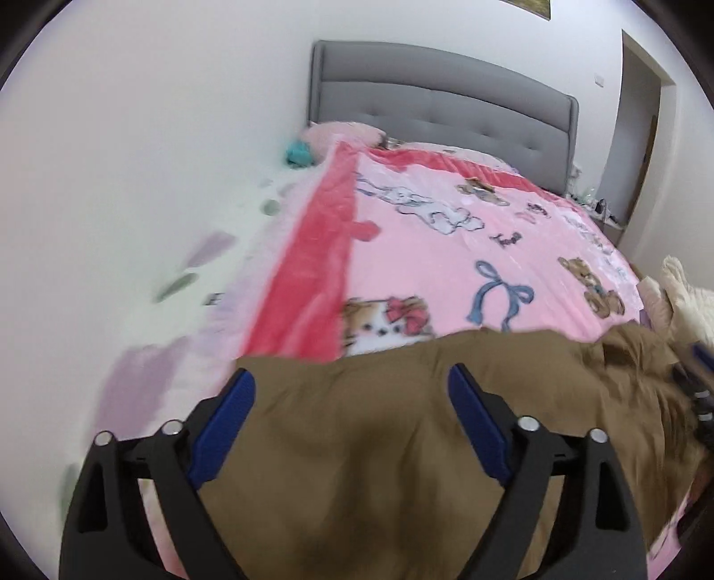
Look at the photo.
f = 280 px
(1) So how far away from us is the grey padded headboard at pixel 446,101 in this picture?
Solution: I'd estimate 1087 mm.
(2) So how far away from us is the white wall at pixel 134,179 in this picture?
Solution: I'd estimate 343 mm.
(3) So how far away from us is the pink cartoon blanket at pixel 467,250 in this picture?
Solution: I'd estimate 532 mm.
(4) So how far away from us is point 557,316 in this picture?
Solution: I'd estimate 402 mm.
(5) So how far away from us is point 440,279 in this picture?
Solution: I'd estimate 452 mm.
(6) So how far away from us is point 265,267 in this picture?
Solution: I'd estimate 433 mm.
